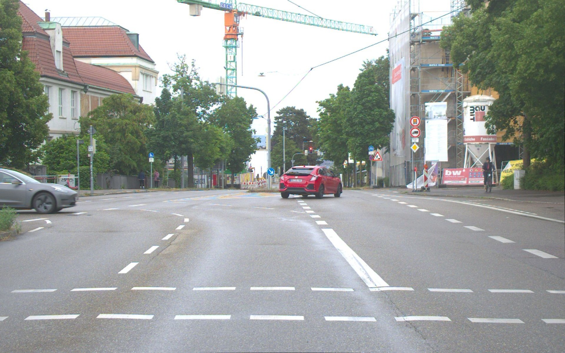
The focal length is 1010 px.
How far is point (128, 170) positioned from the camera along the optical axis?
76.0 m

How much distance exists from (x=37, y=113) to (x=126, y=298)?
2078 inches

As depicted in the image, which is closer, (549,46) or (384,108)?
(549,46)

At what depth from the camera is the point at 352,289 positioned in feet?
39.8

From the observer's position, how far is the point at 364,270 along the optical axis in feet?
46.2

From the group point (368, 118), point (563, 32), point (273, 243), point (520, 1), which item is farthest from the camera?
point (368, 118)

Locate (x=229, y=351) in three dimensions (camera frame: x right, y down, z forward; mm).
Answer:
(-401, 1386, 7869)

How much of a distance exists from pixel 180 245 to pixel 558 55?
1003 inches

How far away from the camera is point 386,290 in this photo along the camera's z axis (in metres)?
12.1

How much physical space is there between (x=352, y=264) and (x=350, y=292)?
3.24m

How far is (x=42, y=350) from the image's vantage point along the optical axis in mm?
8017

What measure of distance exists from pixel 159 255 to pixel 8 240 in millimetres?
5051

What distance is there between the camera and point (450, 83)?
78.5 metres

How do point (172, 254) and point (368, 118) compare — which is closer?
point (172, 254)

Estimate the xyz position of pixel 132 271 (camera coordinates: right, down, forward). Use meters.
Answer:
(-2.05, 1.35, 13.92)

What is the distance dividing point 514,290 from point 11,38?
53.7m

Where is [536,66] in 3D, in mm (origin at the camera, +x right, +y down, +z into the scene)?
(10174, -4213, 40011)

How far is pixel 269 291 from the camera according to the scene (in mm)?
11809

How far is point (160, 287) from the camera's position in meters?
12.1

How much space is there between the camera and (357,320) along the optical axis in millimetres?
9728

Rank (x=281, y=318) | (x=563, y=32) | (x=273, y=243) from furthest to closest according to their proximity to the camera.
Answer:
(x=563, y=32) > (x=273, y=243) > (x=281, y=318)

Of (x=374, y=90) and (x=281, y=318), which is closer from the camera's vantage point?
(x=281, y=318)

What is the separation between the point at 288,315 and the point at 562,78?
32.1 metres
